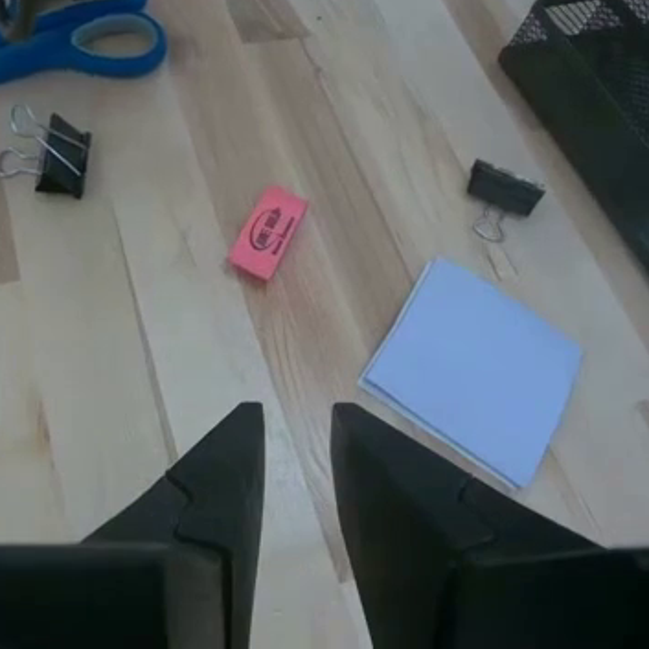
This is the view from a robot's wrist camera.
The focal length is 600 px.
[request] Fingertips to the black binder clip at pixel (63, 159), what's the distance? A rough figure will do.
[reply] Around 8 inches.
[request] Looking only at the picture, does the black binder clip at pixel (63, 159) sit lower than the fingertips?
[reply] No.
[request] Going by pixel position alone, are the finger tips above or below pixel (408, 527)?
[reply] Above.
